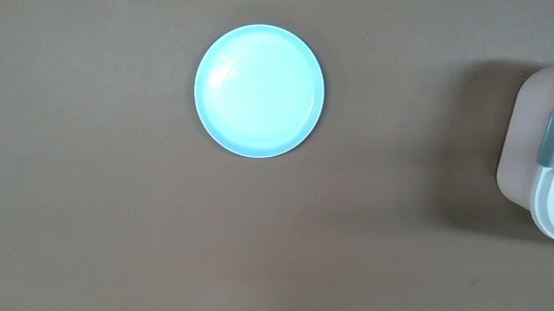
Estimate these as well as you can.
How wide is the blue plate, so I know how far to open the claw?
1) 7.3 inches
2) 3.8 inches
1)
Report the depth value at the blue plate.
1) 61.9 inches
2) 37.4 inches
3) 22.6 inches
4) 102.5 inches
3)
